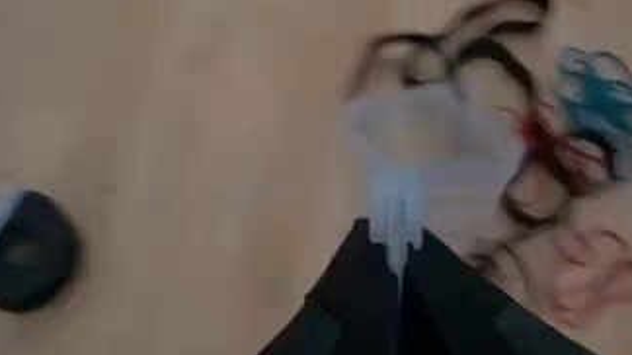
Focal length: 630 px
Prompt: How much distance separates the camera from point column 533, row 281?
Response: ~43 cm

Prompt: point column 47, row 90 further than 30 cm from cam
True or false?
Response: True

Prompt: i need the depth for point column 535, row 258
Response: ~43 cm

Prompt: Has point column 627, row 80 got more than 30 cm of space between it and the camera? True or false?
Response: True

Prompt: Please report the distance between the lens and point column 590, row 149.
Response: ~46 cm

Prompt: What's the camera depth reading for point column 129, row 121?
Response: ~45 cm

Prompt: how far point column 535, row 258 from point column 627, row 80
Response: ~18 cm

